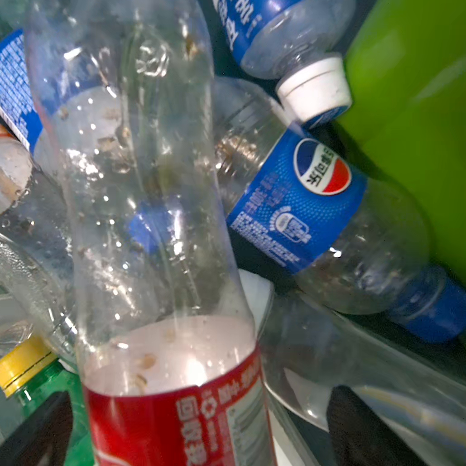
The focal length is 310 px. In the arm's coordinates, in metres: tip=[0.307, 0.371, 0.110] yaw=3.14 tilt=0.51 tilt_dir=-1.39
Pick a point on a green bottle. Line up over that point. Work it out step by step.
Green bottle: pixel (30, 372)
Spot straight below the gripper: (187, 407)
Offset right in the image: about -0.089 m
Offset up in the image: about -0.015 m, ignoring height (the point only appears above the landing spot because of the viewpoint)
Image right, in the arm's axes = (cos(yaw), sin(yaw)) = (cos(3.14), sin(3.14)) = (-1.000, 0.002)
Image up, in the arm's axes = (-sin(yaw), cos(yaw)) = (-0.002, -1.000)
Move = offset right * image right + offset up * image up = -0.089 * (-1.000, 0.002) + (-0.015) * (-0.002, -1.000) = (0.089, 0.015) m
New position = tip + move = (0.307, 0.371) + (0.089, 0.015) = (0.396, 0.386) m
Distance to move = sqrt(0.089^2 + 0.015^2) = 0.090 m
Lined up to begin with (within 0.02 m)? 0.090 >= 0.02, so no
